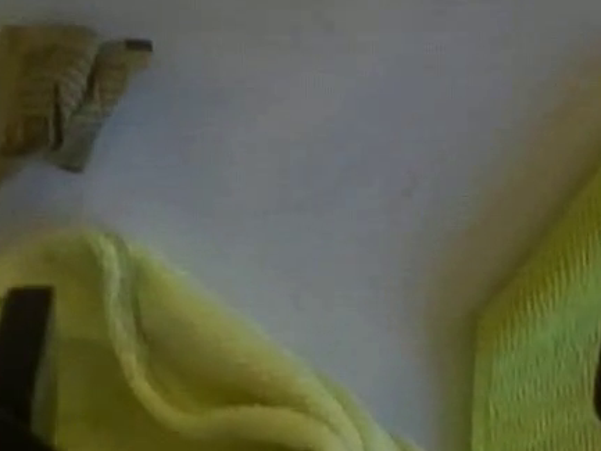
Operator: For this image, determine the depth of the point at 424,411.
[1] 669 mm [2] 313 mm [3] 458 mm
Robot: [2]
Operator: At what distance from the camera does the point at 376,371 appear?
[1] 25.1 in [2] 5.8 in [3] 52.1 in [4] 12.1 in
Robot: [4]
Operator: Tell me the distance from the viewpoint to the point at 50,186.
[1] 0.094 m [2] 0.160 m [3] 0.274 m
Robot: [3]
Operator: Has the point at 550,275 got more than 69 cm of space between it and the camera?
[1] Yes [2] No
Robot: [2]
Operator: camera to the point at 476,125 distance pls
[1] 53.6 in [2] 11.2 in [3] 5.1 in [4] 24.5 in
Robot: [2]
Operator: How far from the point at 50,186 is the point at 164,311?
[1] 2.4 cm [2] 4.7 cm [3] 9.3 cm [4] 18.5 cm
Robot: [2]
